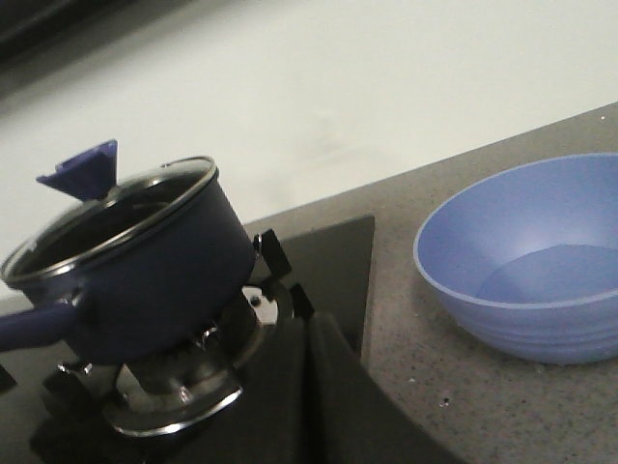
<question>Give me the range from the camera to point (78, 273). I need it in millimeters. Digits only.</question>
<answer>290</answer>
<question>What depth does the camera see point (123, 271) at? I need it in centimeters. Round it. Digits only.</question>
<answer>30</answer>
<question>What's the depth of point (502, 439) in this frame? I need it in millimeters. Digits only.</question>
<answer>245</answer>
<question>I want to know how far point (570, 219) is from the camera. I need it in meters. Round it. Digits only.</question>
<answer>0.33</answer>
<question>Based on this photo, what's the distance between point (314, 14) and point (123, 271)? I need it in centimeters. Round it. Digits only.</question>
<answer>39</answer>
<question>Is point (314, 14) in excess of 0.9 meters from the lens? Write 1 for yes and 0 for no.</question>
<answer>0</answer>
